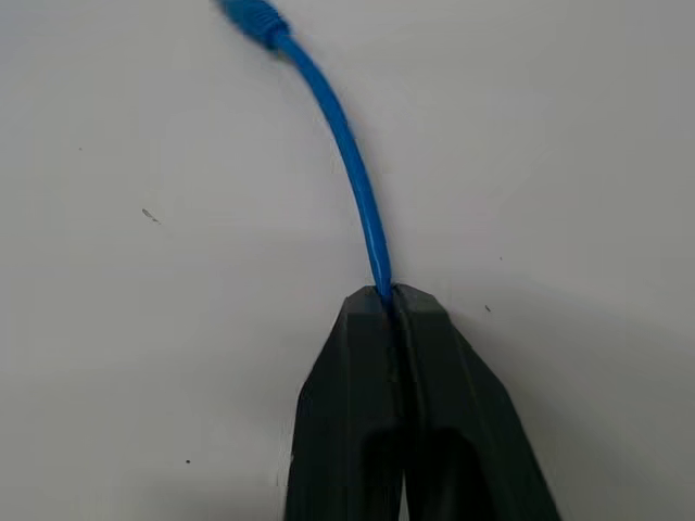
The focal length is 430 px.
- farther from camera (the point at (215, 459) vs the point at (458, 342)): the point at (215, 459)
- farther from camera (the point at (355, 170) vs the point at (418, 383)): the point at (355, 170)
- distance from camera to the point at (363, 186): 3.9 in
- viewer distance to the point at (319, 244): 4.1 in
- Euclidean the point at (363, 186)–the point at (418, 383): 1.9 in
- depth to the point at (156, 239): 4.4 in
